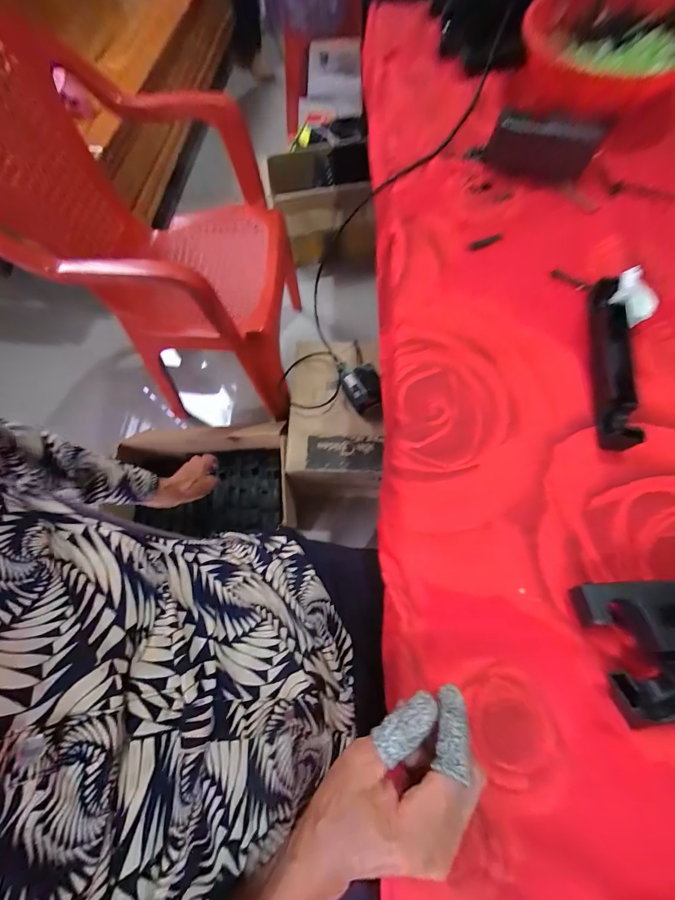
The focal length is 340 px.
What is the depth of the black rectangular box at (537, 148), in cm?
48.4
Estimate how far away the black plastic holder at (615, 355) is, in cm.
36.8
